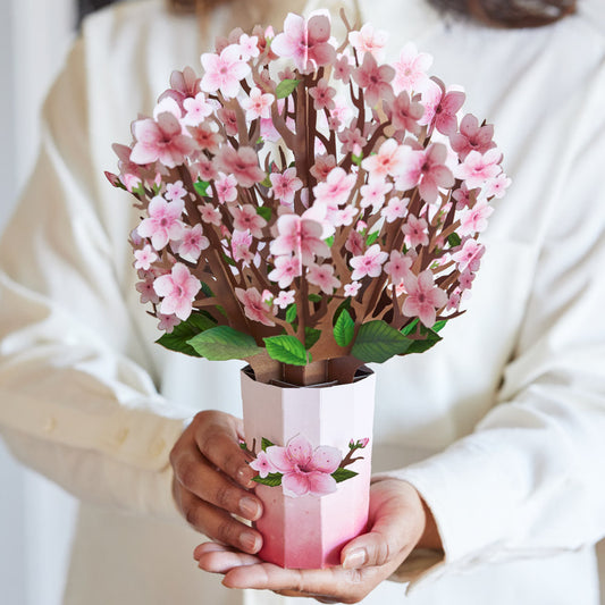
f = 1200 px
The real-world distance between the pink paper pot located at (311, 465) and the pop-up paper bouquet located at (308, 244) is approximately 5.3 inches.
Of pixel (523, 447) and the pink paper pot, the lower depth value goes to the pink paper pot.
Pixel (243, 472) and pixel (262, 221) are 6.8 inches apart.
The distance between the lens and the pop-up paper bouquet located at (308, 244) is 23.0 inches.
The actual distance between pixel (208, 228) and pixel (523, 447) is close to 14.0 inches.
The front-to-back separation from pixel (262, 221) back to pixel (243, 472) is 4.0 inches.
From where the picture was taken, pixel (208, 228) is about 25.0 inches away.
